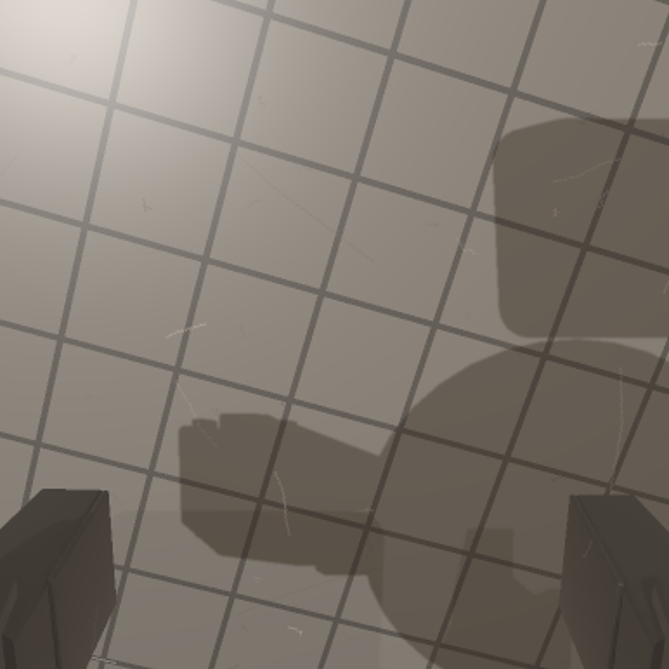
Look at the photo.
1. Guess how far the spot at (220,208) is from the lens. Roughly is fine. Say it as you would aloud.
one hundred forty millimetres
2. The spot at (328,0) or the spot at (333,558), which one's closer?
the spot at (328,0)
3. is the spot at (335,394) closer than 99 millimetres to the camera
no
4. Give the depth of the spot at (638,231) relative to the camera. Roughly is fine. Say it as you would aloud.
one hundred forty-one millimetres
